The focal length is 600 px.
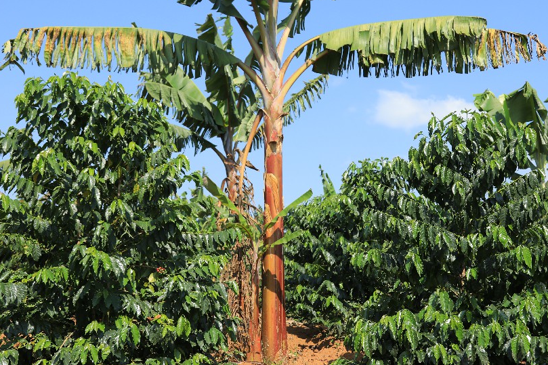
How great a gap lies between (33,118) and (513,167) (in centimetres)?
550

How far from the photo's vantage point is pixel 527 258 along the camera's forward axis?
20.2ft

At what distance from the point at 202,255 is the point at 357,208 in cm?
221

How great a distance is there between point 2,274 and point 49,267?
47cm

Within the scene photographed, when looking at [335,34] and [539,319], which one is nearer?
[539,319]

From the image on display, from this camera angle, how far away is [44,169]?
20.8ft

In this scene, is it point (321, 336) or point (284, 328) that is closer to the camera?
point (284, 328)

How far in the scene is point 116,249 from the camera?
690 centimetres

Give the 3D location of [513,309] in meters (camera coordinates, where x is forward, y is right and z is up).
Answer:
(6.37, 2.58, -1.36)

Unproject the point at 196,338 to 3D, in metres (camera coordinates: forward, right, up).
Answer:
(6.72, -0.87, -1.76)

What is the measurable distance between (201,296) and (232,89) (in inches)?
171

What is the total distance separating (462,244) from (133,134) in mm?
3892

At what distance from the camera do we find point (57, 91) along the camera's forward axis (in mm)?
6665

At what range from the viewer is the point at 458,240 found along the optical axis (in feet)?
22.0

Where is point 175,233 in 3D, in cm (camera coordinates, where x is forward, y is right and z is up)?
(661, -109, -57)

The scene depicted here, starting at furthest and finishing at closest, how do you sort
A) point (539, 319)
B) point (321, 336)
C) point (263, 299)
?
1. point (321, 336)
2. point (263, 299)
3. point (539, 319)

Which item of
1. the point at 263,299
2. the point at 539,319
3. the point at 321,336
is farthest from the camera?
the point at 321,336

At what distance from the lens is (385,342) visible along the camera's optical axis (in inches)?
267

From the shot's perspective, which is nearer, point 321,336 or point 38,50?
point 38,50

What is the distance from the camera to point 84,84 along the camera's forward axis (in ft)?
21.8

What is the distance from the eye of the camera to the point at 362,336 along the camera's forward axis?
22.2 feet

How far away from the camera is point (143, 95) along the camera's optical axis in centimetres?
1162

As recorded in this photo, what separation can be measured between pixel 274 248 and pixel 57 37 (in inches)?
165
